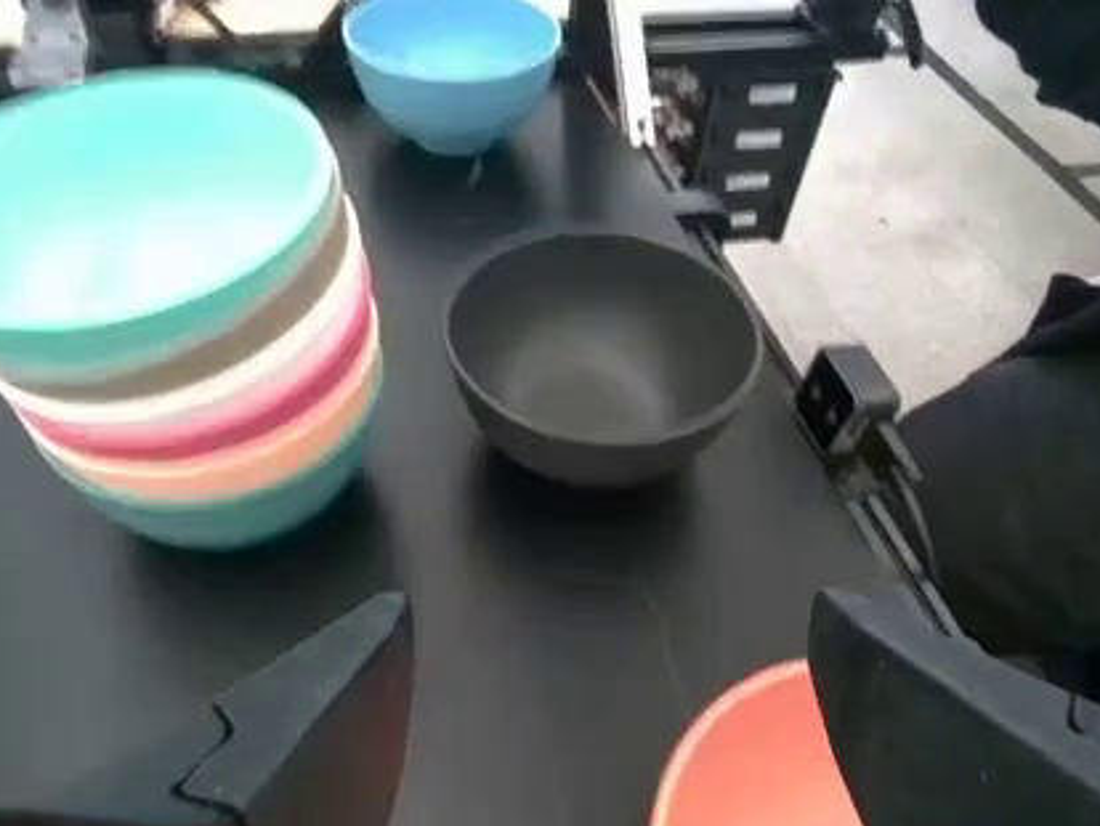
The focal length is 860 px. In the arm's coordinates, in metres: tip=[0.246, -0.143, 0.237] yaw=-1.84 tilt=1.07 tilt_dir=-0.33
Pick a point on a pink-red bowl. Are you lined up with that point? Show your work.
Pink-red bowl: at (761, 824)
Spot straight below the gripper: below the image
Error right in the image: about 0.091 m
Error up in the image: about 0.054 m
Image right, in the arm's axes = (cos(yaw), sin(yaw)) = (cos(-1.84), sin(-1.84)) = (-0.266, -0.964)
Image up, in the arm's axes = (-sin(yaw), cos(yaw)) = (0.964, -0.266)
Move = error right * image right + error up * image up = 0.091 * (-0.266, -0.964) + 0.054 * (0.964, -0.266) = (0.028, -0.102) m
New position = tip + move = (0.246, -0.143) + (0.028, -0.102) = (0.274, -0.245) m
Distance to move = sqrt(0.028^2 + (-0.102)^2) = 0.106 m
Lined up (within 0.02 m)? 0.106 >= 0.02, so no
